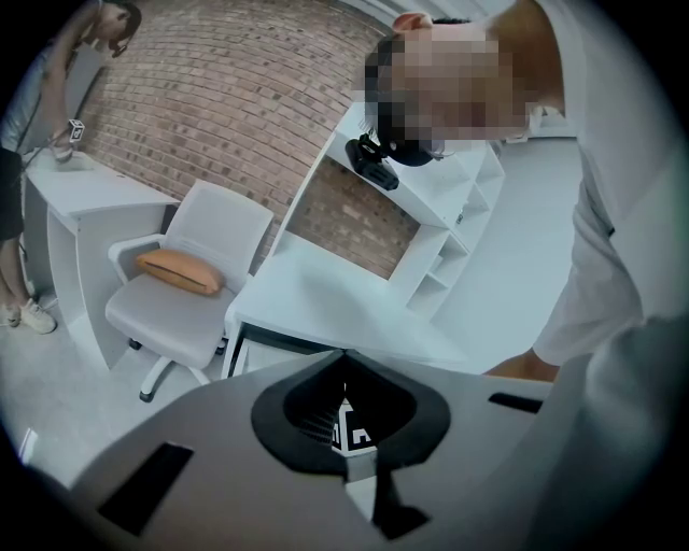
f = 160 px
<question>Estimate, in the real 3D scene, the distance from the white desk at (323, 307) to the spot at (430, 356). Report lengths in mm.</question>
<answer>394 millimetres</answer>
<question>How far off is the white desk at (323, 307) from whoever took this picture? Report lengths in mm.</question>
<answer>431 millimetres</answer>
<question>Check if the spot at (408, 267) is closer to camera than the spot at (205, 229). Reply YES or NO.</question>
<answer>NO</answer>
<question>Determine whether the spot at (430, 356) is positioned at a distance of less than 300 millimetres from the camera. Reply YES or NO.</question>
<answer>NO</answer>
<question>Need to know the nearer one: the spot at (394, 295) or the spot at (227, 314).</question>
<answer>the spot at (227, 314)</answer>
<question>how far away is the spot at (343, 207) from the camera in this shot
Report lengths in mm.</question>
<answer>850 millimetres</answer>
